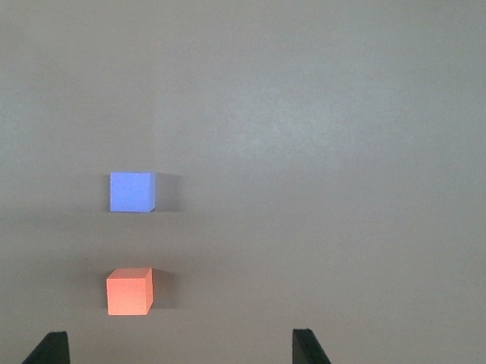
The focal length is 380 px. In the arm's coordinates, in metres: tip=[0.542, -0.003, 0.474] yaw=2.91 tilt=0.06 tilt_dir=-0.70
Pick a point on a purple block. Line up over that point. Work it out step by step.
Purple block: at (131, 193)
Where the gripper would land: (212, 209)
Offset right in the picture ≈ -0.123 m
Offset up in the picture ≈ 0.033 m
Picture right, in the arm's axes = (cos(yaw), sin(yaw)) = (cos(2.91), sin(2.91)) = (-0.973, 0.230)
Picture up, in the arm's axes = (-sin(yaw), cos(yaw)) = (-0.230, -0.973)
Move = offset right × picture right + offset up × picture up = -0.123 × (-0.973, 0.230) + 0.033 × (-0.230, -0.973) = (0.112, -0.060) m
Goal = tip + move = (0.542, -0.003) + (0.112, -0.060) = (0.654, -0.063) m
Length of the move = √(0.112² + (-0.060)²) = 0.127 m
Lined up to begin with (within 0.02 m)? 0.127 ≥ 0.02, so no
